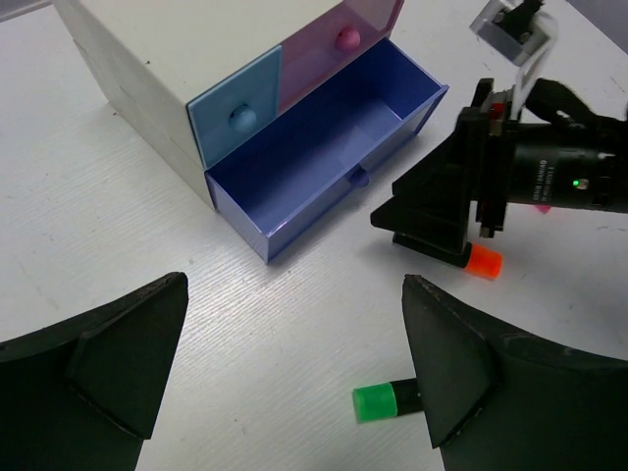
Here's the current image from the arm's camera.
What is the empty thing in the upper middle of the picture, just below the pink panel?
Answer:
An open blue drawer
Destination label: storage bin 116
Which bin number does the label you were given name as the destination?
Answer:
The label names bin 116.
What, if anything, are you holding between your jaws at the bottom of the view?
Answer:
I'm not holding anything; my jaws are open.
How far are you from the green highlighter located at (x=375, y=400)? Measure from the fingertips. Round it. Don't use digits.
Answer:
twenty-one centimetres
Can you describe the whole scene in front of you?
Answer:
A pale cabinet with an open, empty blue drawer stands on a light tabletop, with light blue and pink drawer fronts beside it. Black highlighter-like objects with green and orange ends lie on the table. Another black robotic gripper reaches in from the right, and my own dark jaws are at the bottom of the view.
